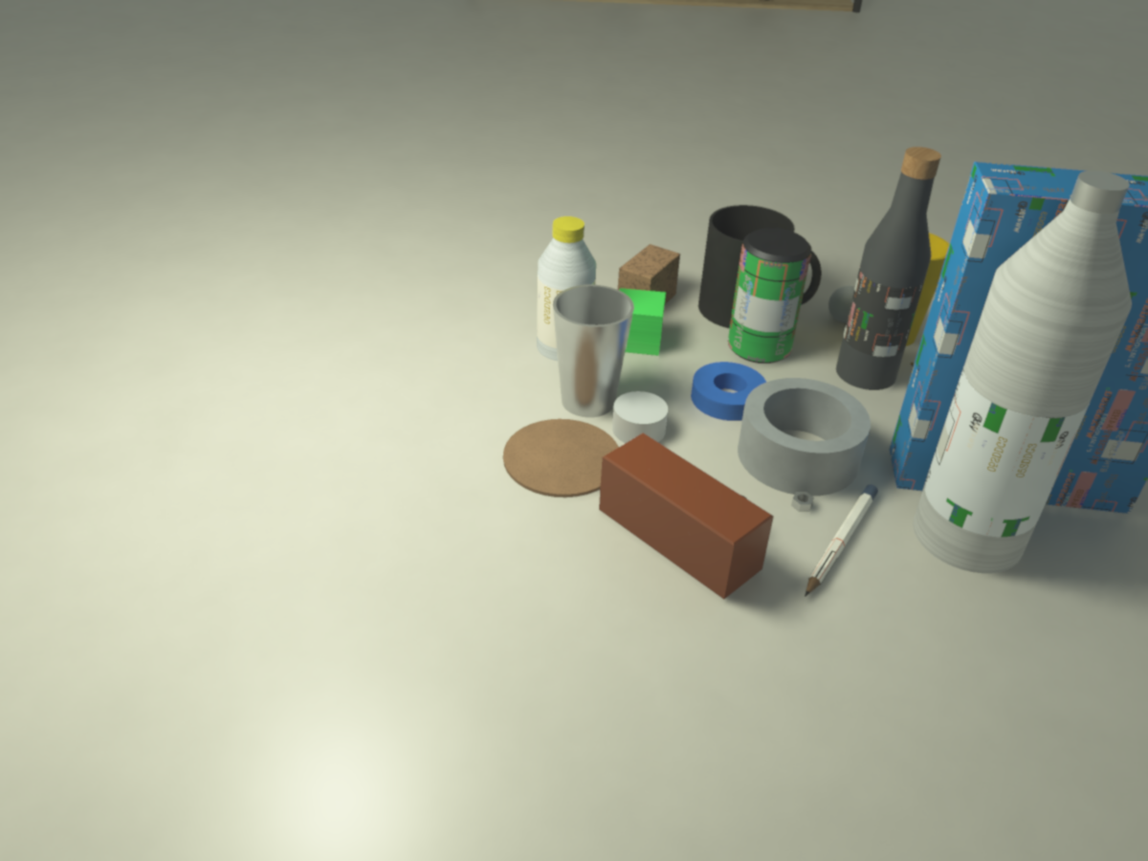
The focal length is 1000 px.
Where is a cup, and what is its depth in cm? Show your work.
Pixel: (590, 346)
Edges: (572, 412), (597, 285)
Apparent size = sqrt((597 - 572)^2 + (412 - 285)^2) = 129 px
Actual size ≈ 12.0 cm
Depth = focal length * actual size / apparent size = 1000 * 12.0 / 129 = 93.0 cm
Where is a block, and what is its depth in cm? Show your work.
Pixel: (646, 321)
Edges: (636, 353), (642, 289)
Apparent size = sqrt((642 - 636)^2 + (353 - 289)^2) = 64 px
Actual size ≈ 6.5 cm
Depth = focal length * actual size / apparent size = 1000 * 6.5 / 64 = 101.6 cm
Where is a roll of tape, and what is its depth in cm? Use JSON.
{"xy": [719, 380], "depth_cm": 96.8}
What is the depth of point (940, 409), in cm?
81.3
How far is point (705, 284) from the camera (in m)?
1.063
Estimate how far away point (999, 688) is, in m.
0.703
